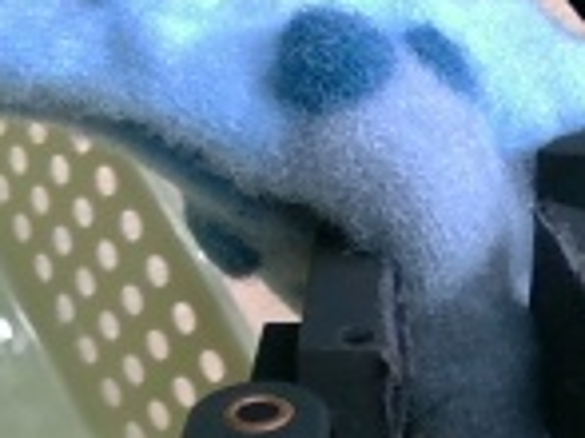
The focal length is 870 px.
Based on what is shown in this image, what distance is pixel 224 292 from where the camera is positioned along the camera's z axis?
0.750 ft

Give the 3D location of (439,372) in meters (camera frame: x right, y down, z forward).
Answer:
(0.015, 0.016, 0.087)

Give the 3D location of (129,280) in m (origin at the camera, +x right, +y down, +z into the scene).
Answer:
(-0.045, 0.017, 0.250)

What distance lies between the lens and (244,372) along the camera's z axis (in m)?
0.224

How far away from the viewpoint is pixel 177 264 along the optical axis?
0.769ft

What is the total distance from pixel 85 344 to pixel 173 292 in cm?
4.8

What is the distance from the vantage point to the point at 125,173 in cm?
24.2

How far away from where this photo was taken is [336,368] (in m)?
0.069

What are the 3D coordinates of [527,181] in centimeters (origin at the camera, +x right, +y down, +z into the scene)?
(3.0, -0.5, 10.7)

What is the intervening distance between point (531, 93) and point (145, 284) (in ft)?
0.517

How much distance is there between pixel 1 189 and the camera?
0.286 metres

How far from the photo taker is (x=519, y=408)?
8.6cm

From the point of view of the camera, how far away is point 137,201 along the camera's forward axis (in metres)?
0.241

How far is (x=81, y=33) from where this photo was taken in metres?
0.088
